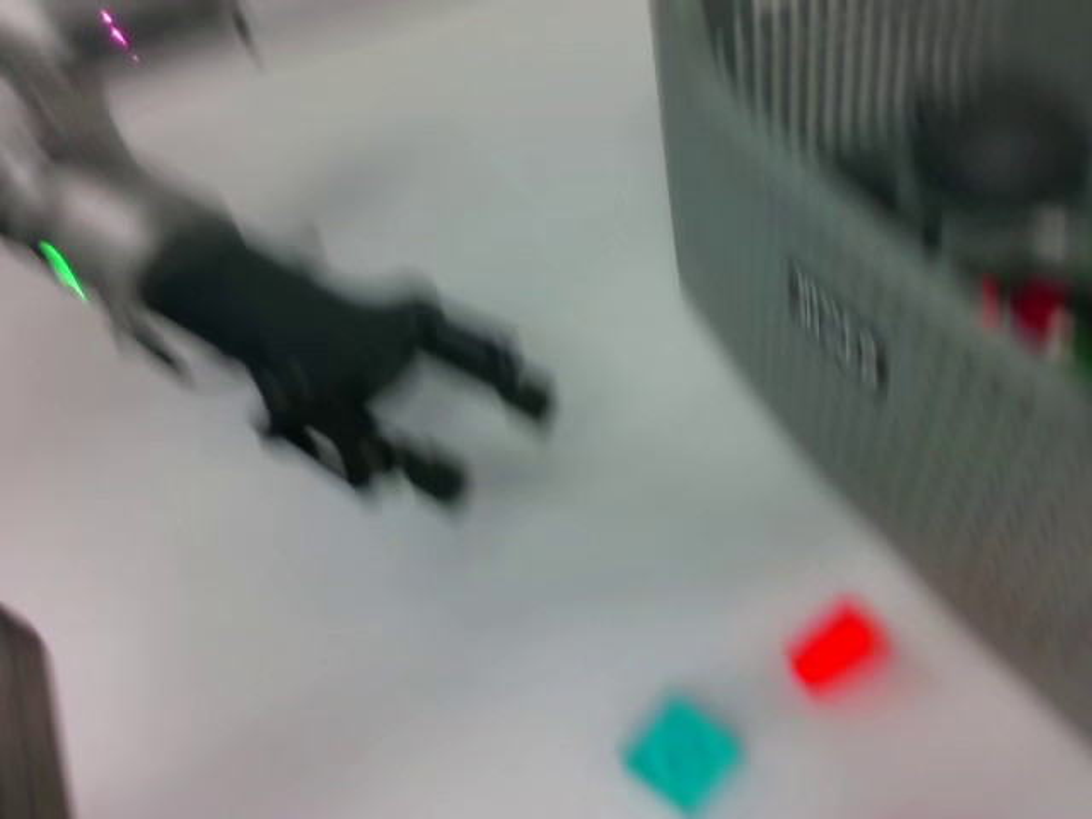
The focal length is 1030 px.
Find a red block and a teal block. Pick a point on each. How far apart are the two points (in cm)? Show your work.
Red block: pixel (836, 645), depth ~ 36.4 cm
Teal block: pixel (685, 753), depth ~ 34.9 cm
Gap in the image plane ~ 6.4 cm
Depth gap = 36.4 - 34.9 = 1.5 cm
Distance = sqrt(gap in the image plane**2 + depth gap**2) = sqrt(6.4**2 + 1.5**2) = 6.6 cm
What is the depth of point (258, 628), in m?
0.405
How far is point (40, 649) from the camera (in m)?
0.415
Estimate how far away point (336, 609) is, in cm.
40.5
